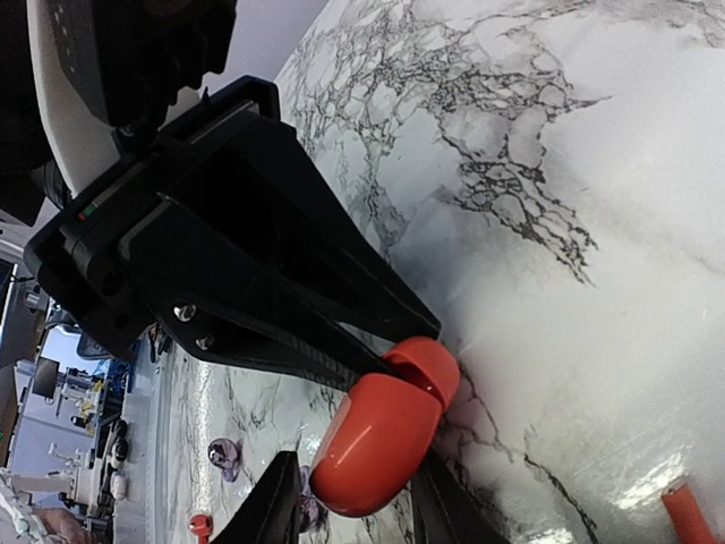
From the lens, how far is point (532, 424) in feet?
0.28

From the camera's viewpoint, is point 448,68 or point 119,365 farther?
point 119,365

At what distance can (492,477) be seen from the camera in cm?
8.7

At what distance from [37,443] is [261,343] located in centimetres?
375.9

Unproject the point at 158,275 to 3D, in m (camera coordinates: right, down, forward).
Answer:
(-0.045, 0.001, 0.083)

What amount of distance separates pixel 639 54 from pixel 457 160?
0.259 feet

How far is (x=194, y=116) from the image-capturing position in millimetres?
114

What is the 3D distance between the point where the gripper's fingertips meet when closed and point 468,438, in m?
0.03

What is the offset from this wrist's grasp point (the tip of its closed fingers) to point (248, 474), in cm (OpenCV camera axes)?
(-5.9, 6.1, 9.7)

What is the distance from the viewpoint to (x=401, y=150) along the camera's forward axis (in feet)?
0.58

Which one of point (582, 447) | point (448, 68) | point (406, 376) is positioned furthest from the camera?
point (448, 68)

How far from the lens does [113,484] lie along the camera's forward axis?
517 mm

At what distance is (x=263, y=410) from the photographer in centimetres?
20.0

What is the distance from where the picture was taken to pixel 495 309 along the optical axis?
107 millimetres

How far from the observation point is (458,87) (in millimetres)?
157

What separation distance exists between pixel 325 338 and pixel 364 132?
15.8cm

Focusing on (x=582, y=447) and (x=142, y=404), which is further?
(x=142, y=404)

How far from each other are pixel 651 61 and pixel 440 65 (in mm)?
112

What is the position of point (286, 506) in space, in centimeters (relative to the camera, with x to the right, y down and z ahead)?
(-1.5, 5.2, 7.4)

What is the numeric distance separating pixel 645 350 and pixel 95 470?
4.022 feet

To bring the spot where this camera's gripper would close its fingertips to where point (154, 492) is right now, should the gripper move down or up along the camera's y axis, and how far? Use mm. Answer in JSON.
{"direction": "down", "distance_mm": 198}

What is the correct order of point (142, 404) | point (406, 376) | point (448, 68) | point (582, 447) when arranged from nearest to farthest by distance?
point (582, 447), point (406, 376), point (448, 68), point (142, 404)

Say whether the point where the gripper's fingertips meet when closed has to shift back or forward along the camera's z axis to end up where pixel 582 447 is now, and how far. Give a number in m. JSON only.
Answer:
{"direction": "back", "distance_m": 0.022}

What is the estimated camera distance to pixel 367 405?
8.1 centimetres

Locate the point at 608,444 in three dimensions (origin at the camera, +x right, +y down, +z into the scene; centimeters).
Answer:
(5.6, 3.8, 6.7)

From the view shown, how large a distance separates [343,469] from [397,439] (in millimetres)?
13

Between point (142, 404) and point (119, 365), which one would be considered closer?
point (142, 404)
